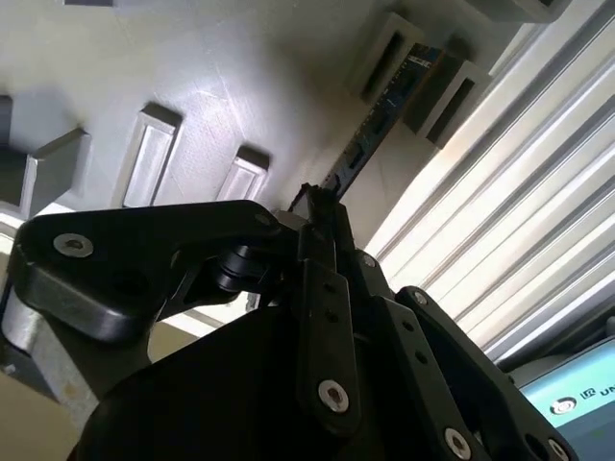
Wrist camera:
**I need the actual distance from point column 75, row 374 to point column 232, row 91, not the on-screen one. Answer in a sentence.**
A straight line from point column 75, row 374 to point column 232, row 91 would be 14.5 centimetres long.

**From the camera's point of view, is point column 131, row 99 or point column 347, row 402 farther away? Answer in a sentence.**
Checking point column 347, row 402 against point column 131, row 99, the farther from the camera turns out to be point column 131, row 99.

**What is the distance between the camera and point column 250, row 414? Answer in a sentence.**
Point column 250, row 414 lies at roughly 6.3 centimetres from the camera.

